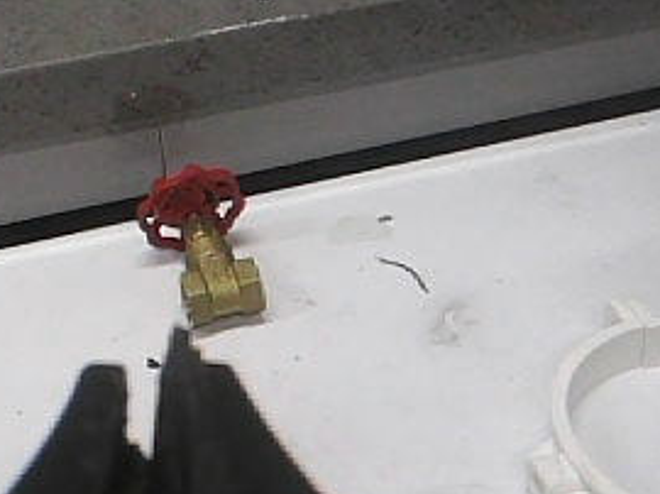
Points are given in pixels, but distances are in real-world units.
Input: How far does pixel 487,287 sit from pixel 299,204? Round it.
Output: 11 cm
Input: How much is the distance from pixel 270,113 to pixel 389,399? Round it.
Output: 18 cm
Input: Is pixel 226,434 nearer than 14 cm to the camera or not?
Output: yes
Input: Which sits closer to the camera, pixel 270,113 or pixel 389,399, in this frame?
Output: pixel 389,399
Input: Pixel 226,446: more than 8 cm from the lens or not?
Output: yes
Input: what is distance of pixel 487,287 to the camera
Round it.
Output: 55 cm
